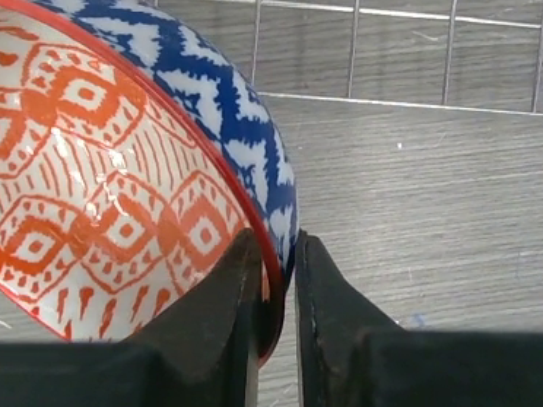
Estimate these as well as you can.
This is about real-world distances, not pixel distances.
How far apart, point to point, are pixel column 311, row 88 and pixel column 337, row 79?
13 mm
Can you tell how far pixel column 216, row 355 is from the camera?
a. 203 mm b. 75 mm c. 334 mm d. 123 mm
b. 75 mm
Need the farther of pixel column 311, row 88 and pixel column 148, row 221 from the camera.
a. pixel column 148, row 221 b. pixel column 311, row 88
b. pixel column 311, row 88
Find the depth of pixel column 291, row 126.
a. 488 mm b. 271 mm
b. 271 mm
What's the camera depth reading for pixel column 137, row 251?
a. 55 mm b. 102 mm c. 187 mm
c. 187 mm
What distance is pixel column 542, row 216 from the camera at?
a. 154 mm b. 284 mm
b. 284 mm
How far is pixel column 137, row 251 to pixel column 542, row 216?
a. 116 mm b. 204 mm
b. 204 mm
Estimate depth: pixel column 337, row 79.
a. 496 mm b. 147 mm c. 270 mm
c. 270 mm
